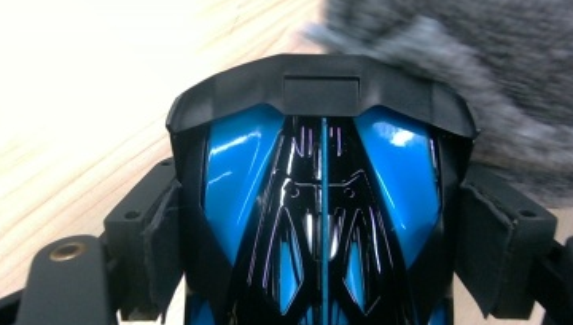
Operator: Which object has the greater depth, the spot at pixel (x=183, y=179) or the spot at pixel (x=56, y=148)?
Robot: The spot at pixel (x=56, y=148).
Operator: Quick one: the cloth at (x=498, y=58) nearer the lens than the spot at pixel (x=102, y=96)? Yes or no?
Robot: Yes.
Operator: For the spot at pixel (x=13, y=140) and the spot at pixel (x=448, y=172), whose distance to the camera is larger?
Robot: The spot at pixel (x=13, y=140).
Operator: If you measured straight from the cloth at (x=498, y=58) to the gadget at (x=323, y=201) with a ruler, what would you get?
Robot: 5.5 centimetres.
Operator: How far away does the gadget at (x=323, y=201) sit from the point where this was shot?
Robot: 7.5 centimetres.
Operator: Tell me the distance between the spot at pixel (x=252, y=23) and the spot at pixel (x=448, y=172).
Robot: 24.7 centimetres.
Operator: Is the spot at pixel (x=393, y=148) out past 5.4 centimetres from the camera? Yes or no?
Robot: Yes.
